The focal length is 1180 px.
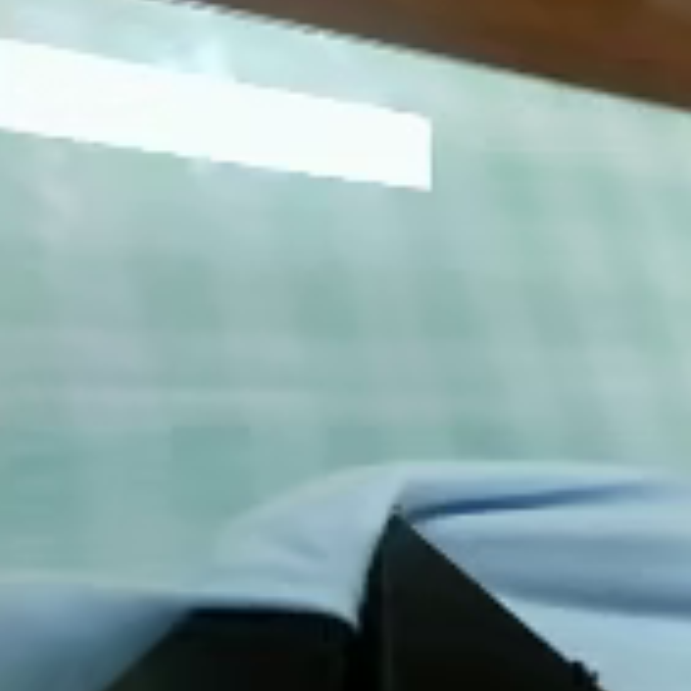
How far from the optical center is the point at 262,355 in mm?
525

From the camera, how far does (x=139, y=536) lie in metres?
0.453

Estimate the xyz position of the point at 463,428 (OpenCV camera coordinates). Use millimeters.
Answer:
(57, 41, 570)

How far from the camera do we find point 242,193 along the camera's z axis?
551 mm

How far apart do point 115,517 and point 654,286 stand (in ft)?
1.260

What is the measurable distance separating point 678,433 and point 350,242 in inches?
8.86

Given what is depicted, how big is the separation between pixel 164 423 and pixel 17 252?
90 millimetres

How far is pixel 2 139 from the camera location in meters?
0.489

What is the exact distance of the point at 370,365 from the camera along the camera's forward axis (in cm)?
55.6

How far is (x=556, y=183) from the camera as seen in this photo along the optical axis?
0.691 m

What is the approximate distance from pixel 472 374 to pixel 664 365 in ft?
0.488

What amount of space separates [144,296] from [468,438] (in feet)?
0.565

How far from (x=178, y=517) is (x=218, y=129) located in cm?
19.4

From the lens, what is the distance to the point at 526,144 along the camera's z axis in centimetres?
69.0

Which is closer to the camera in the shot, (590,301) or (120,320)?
(120,320)

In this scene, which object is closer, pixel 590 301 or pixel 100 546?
pixel 100 546

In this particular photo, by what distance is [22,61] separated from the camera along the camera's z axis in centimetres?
51.0

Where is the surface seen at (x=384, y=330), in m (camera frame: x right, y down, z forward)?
(0.019, -0.007, 0.571)

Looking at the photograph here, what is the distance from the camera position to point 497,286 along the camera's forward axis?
628 millimetres

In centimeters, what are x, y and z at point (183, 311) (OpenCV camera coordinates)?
(-7.0, -1.5, 51.1)
